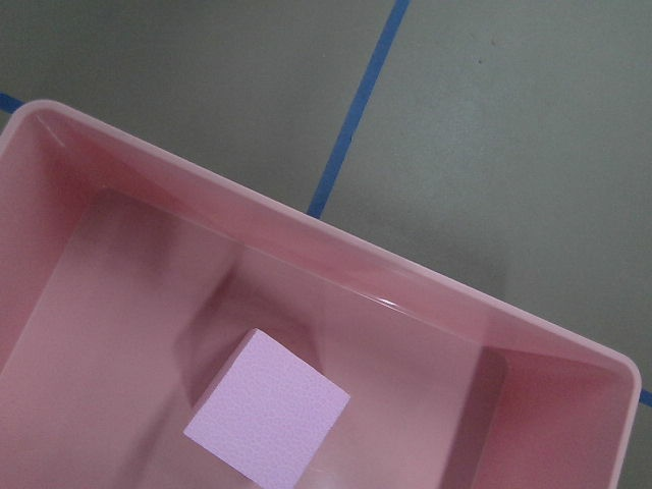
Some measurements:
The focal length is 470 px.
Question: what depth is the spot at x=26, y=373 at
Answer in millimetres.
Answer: Depth: 275 mm.

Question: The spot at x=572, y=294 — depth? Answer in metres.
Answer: Roughly 0.356 m.

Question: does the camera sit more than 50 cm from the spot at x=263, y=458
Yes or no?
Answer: No

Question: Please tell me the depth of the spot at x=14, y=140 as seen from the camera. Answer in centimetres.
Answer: That's 20.1 cm.

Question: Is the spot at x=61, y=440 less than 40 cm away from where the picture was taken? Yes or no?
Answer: Yes

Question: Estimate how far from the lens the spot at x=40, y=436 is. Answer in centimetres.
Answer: Depth: 27.2 cm.

